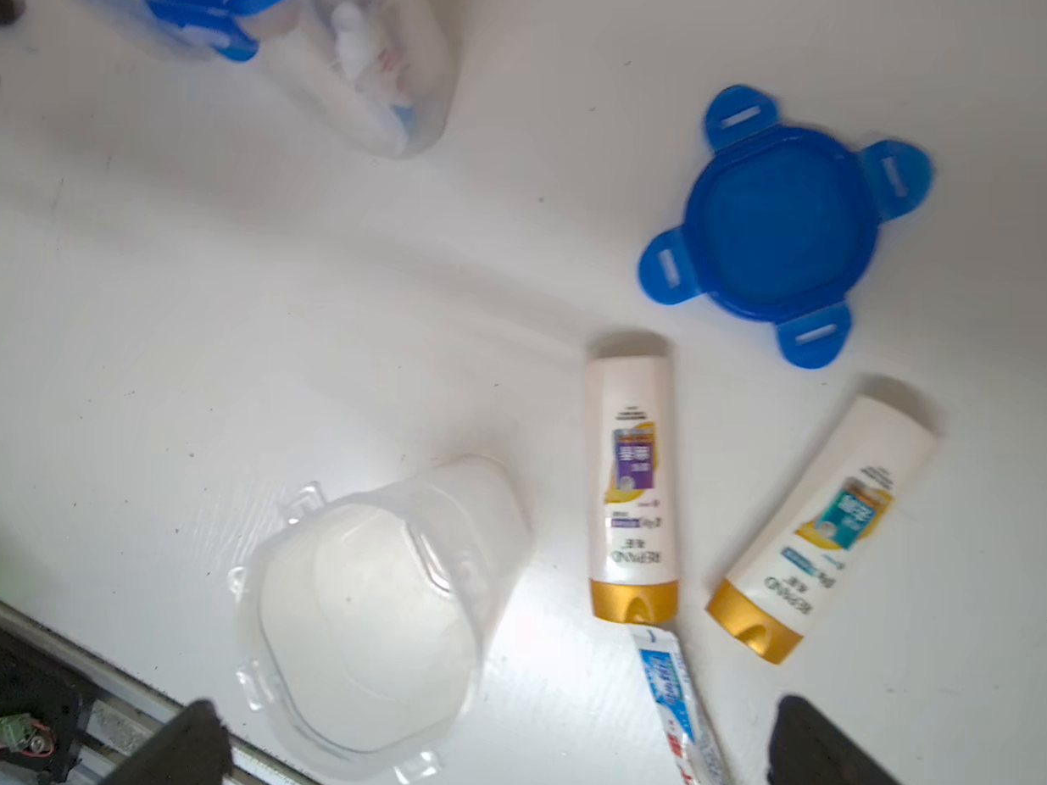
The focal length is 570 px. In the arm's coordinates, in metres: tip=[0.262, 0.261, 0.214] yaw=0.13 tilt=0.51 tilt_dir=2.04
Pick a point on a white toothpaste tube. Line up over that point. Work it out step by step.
White toothpaste tube: at (688, 732)
Where the gripper would land: (566, 520)
Offset right in the image ≈ 0.060 m
Offset up in the image ≈ -0.095 m
Image right, in the arm's axes = (cos(yaw), sin(yaw)) = (cos(0.13), sin(0.13)) = (0.992, 0.130)
Image up, in the arm's axes = (-sin(yaw), cos(yaw)) = (-0.130, 0.992)
Move = offset right × image right + offset up × image up = 0.060 × (0.992, 0.130) + (-0.095) × (-0.130, 0.992) = (0.072, -0.086) m
Target = tip + move = (0.262, 0.261) + (0.072, -0.086) = (0.334, 0.175) m
Length of the move = √(0.072² + (-0.086)²) = 0.112 m
Lined up already (within 0.02 m)? 0.112 ≥ 0.02, so no
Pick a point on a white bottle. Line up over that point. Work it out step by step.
White bottle: at (767, 604)
Where the gripper would land: (566, 520)
Offset right in the image ≈ 0.093 m
Offset up in the image ≈ -0.030 m
Image right, in the arm's axes = (cos(yaw), sin(yaw)) = (cos(0.13), sin(0.13)) = (0.992, 0.130)
Image up, in the arm's axes = (-sin(yaw), cos(yaw)) = (-0.130, 0.992)
Move = offset right × image right + offset up × image up = 0.093 × (0.992, 0.130) + (-0.030) × (-0.130, 0.992) = (0.096, -0.018) m
Target = tip + move = (0.262, 0.261) + (0.096, -0.018) = (0.358, 0.243) m
Length of the move = √(0.096² + (-0.018)²) = 0.098 m
Lined up already (within 0.02 m)? 0.098 ≥ 0.02, so no
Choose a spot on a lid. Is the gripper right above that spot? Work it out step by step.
Lid: at (790, 205)
Where the gripper would land: (566, 520)
Offset right in the image ≈ 0.105 m
Offset up in the image ≈ 0.144 m
Image right, in the arm's axes = (cos(yaw), sin(yaw)) = (cos(0.13), sin(0.13)) = (0.992, 0.130)
Image up, in the arm's axes = (-sin(yaw), cos(yaw)) = (-0.130, 0.992)
Move = offset right × image right + offset up × image up = 0.105 × (0.992, 0.130) + 0.144 × (-0.130, 0.992) = (0.085, 0.156) m
Target = tip + move = (0.262, 0.261) + (0.085, 0.156) = (0.347, 0.417) m
Length of the move = √(0.085² + 0.156²) = 0.178 m
Lined up (within 0.02 m)? 0.178 ≥ 0.02, so no
